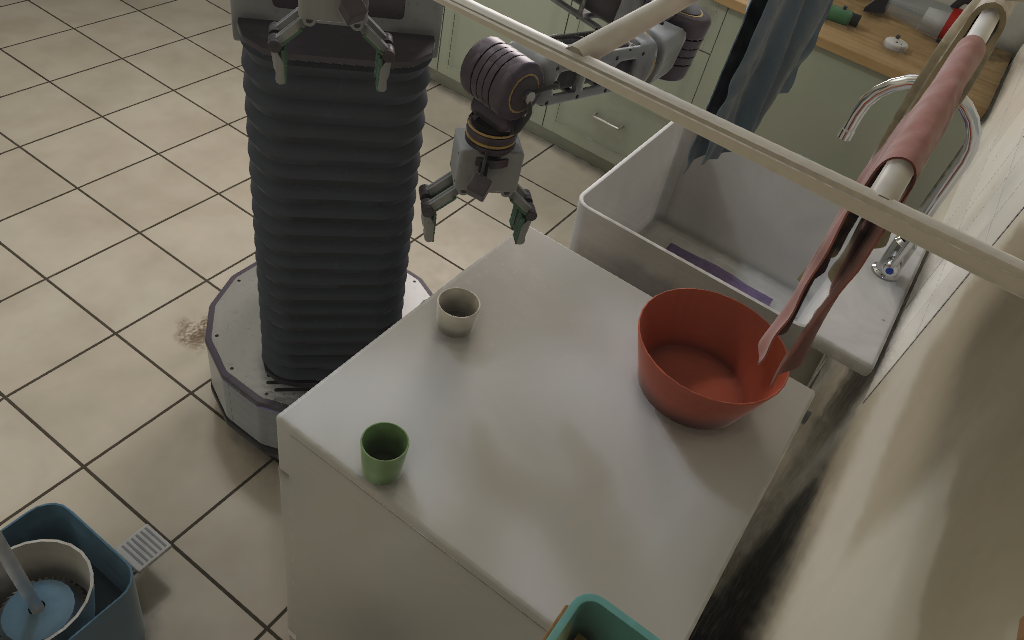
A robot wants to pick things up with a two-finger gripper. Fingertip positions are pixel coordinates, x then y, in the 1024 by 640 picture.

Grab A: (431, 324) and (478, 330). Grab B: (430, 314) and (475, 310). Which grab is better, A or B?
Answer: A

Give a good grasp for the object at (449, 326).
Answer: [[430, 325], [480, 331]]

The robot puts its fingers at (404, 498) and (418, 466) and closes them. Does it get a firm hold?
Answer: No

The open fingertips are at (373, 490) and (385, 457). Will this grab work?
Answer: Yes

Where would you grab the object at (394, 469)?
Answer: [[351, 474], [415, 471]]

